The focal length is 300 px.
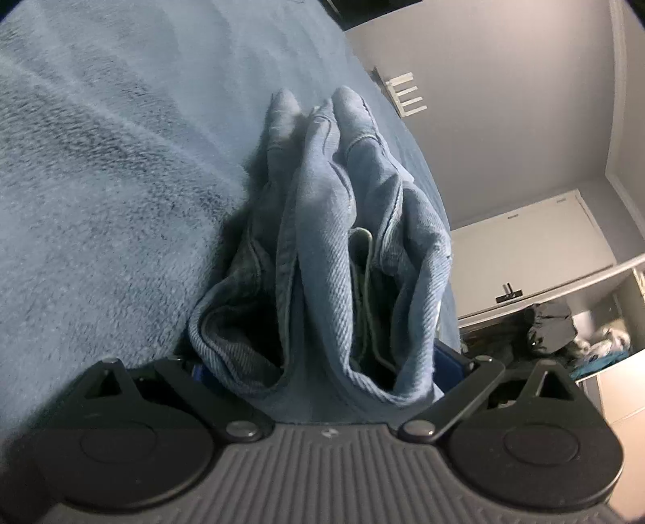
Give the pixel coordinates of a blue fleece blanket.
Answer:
(113,169)

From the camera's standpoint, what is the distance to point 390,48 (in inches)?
52.00

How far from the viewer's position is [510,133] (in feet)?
5.942

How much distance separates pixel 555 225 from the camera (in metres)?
2.271

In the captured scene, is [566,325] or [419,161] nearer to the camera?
[419,161]

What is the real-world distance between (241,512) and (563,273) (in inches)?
111.51

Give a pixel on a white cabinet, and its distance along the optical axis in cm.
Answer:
[532, 254], 229.6 cm

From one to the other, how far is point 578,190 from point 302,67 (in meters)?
3.238

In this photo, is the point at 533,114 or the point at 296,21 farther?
the point at 533,114

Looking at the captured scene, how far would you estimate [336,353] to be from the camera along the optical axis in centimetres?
9.9

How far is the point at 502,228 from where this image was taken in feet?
8.426

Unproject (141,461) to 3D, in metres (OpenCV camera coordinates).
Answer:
(-0.039, 0.038, 0.042)

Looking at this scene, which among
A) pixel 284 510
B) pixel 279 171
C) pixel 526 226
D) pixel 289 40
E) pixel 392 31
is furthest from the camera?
pixel 526 226

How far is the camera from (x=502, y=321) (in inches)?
81.15

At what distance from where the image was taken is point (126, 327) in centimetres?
8.4

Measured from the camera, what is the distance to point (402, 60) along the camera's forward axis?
1.384 meters

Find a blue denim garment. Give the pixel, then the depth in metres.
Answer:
(323, 250), 0.106 metres

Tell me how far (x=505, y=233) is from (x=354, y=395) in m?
2.933

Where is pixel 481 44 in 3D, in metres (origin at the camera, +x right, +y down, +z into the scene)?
(0.870, -1.343, 1.264)

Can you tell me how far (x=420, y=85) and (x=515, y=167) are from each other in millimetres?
1172
